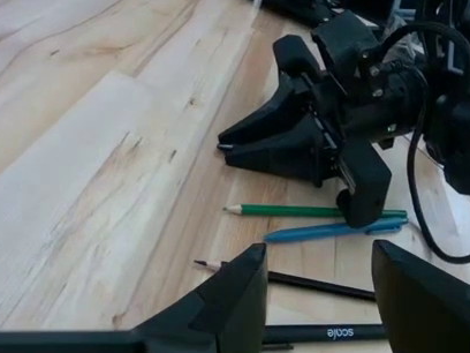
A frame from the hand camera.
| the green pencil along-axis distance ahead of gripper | 156 millimetres. |
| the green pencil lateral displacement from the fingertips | 31 millimetres left. |
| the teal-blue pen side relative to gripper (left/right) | Right. |
